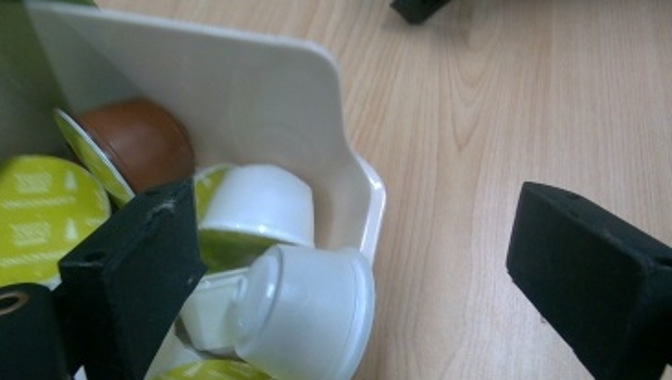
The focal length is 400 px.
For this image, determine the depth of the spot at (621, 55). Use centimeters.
approximately 25.0 centimeters
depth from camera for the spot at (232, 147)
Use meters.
approximately 0.162 meters
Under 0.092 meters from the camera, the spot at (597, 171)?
no
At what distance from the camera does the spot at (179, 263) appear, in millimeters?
approximately 85 millimeters
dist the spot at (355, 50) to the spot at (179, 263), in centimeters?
approximately 21.3 centimeters
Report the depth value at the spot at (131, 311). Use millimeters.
approximately 67 millimeters
